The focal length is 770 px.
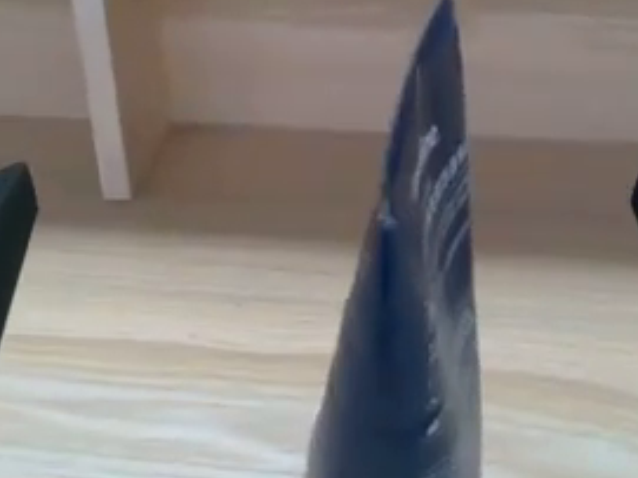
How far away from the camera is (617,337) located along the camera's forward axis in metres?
0.364

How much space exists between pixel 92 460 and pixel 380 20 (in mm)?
294

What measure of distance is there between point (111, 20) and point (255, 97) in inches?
4.65

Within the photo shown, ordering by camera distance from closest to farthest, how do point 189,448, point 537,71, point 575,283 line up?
point 189,448, point 575,283, point 537,71

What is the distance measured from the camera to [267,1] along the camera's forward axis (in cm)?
45.5

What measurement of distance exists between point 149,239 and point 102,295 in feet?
0.159

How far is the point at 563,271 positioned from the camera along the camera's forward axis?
0.399 m

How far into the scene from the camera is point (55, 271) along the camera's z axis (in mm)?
399

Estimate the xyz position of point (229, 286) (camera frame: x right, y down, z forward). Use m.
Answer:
(-0.046, 0.024, 0.390)

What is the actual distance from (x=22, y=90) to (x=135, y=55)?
126mm

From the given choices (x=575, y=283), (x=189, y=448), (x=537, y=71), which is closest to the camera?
(x=189, y=448)

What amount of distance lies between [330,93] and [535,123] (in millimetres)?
131

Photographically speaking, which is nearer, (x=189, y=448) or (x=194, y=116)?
(x=189, y=448)

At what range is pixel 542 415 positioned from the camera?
32.9cm

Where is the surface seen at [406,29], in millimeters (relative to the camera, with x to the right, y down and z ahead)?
(52, -125, 460)

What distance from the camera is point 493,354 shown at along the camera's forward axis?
356mm

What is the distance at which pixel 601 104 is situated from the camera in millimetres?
479

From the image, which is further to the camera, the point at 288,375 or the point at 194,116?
the point at 194,116

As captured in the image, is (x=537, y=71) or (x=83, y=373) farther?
(x=537, y=71)

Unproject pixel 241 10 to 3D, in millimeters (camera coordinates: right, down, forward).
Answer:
(-47, -138, 461)

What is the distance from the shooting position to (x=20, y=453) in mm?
309

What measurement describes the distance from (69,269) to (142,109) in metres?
0.115

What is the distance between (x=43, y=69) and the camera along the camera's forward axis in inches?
19.98
